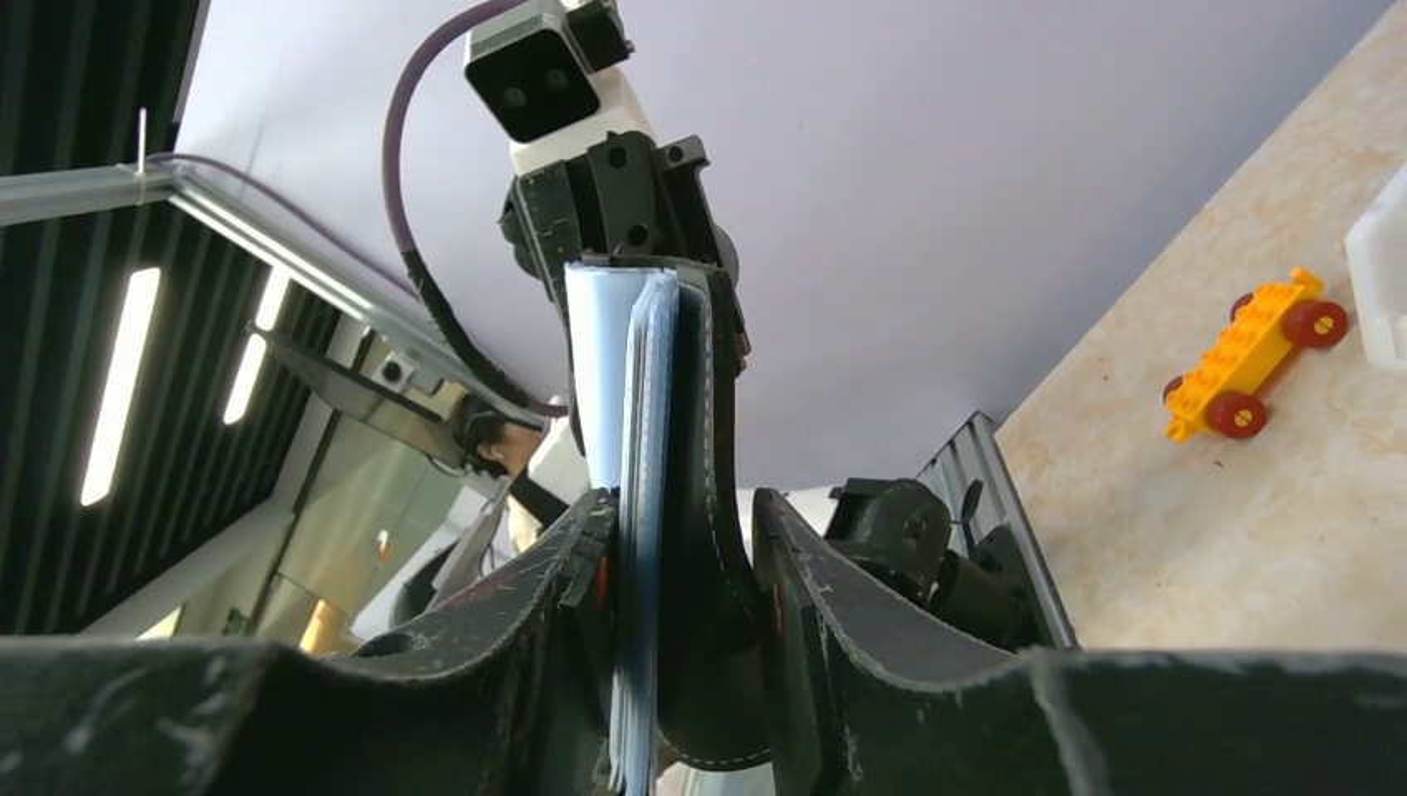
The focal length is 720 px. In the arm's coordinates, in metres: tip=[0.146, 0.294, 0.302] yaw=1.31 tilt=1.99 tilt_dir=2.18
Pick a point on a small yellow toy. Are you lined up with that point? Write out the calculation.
Small yellow toy: pixel (1286, 322)
Where the gripper would land, going straight down: below the picture
Gap right in the picture ≈ 0.234 m
Gap up in the picture ≈ 0.258 m
Picture right, in the arm's axes = (cos(yaw), sin(yaw)) = (cos(1.31), sin(1.31)) = (0.258, 0.966)
Picture up, in the arm's axes = (-sin(yaw), cos(yaw)) = (-0.966, 0.258)
Move = gap right * picture right + gap up * picture up = 0.234 * (0.258, 0.966) + 0.258 * (-0.966, 0.258) = (-0.189, 0.293) m
Target = tip + move = (0.146, 0.294) + (-0.189, 0.293) = (-0.043, 0.587) m
Length of the move = sqrt((-0.189)^2 + 0.293^2) = 0.349 m
Lined up (within 0.02 m)? 0.349 >= 0.02, so no
